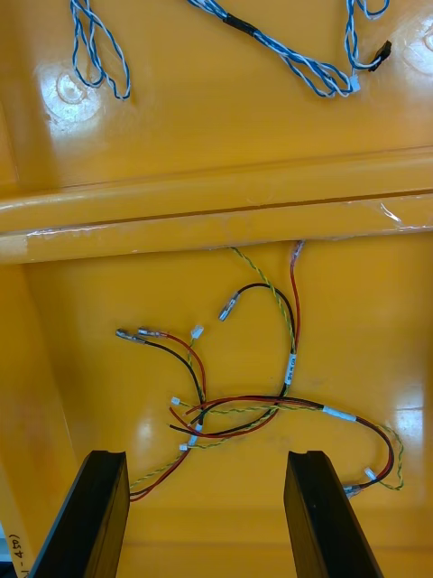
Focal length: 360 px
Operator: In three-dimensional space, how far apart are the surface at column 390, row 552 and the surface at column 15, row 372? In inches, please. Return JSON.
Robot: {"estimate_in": 12.8}
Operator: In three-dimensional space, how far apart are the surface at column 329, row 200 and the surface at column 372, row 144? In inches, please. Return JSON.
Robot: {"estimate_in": 3.1}
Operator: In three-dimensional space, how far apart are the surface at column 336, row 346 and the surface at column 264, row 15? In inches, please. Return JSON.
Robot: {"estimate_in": 7.9}
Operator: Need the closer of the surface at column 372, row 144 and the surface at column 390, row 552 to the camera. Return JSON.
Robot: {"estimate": "surface at column 372, row 144"}
